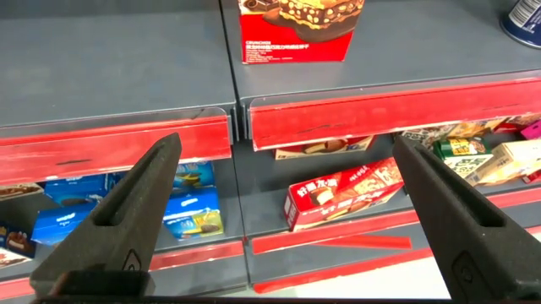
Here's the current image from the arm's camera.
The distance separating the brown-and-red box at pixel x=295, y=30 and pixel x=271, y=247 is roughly 0.50 metres.
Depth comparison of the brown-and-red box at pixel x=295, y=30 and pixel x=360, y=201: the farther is pixel x=360, y=201.
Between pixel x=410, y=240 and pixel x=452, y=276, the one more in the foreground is pixel x=452, y=276.
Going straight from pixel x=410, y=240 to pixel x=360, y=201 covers 0.56 metres.
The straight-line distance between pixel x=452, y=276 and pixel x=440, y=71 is 0.25 metres.
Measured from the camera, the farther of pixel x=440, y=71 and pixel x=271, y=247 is pixel x=271, y=247.
